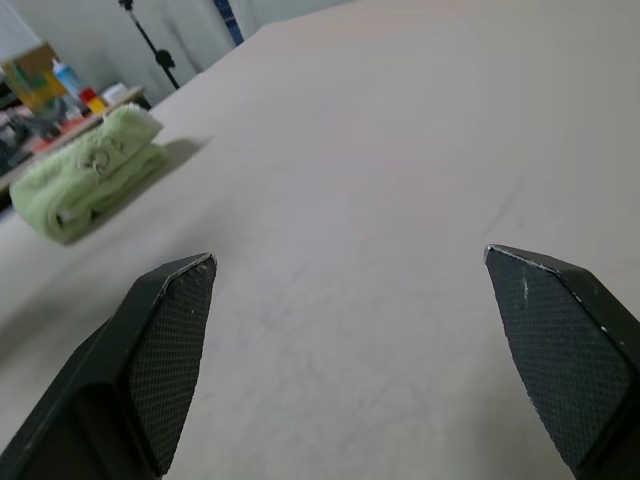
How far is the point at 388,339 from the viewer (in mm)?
156

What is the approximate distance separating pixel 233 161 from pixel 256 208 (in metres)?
0.103

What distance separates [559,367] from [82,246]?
1.267ft

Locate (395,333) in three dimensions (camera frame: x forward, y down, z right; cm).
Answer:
(15.7, 3.8, 3.2)

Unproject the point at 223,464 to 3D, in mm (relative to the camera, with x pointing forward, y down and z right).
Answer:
(144, 84, -34)

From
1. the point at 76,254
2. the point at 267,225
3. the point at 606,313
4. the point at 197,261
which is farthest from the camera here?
the point at 76,254

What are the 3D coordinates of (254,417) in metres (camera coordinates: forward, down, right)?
(0.154, 0.071, -0.024)

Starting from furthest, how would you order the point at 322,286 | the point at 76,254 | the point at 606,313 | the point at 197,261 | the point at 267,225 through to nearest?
the point at 76,254 > the point at 267,225 > the point at 322,286 > the point at 197,261 > the point at 606,313

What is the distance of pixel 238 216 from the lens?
0.277 m

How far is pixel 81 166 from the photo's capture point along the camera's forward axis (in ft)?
1.233

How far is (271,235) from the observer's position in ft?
0.792

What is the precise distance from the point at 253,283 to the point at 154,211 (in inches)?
7.08

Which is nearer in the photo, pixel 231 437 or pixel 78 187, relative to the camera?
pixel 231 437

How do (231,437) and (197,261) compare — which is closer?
(197,261)

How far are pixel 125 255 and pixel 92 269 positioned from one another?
0.033 m

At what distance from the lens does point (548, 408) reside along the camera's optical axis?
0.249ft

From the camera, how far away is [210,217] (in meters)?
0.293

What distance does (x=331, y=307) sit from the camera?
18.0 cm

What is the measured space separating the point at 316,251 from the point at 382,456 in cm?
11.0

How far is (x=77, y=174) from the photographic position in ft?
1.233

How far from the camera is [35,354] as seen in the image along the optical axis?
0.255 metres

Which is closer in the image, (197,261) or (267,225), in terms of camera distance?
(197,261)

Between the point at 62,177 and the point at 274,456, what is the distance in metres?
0.360
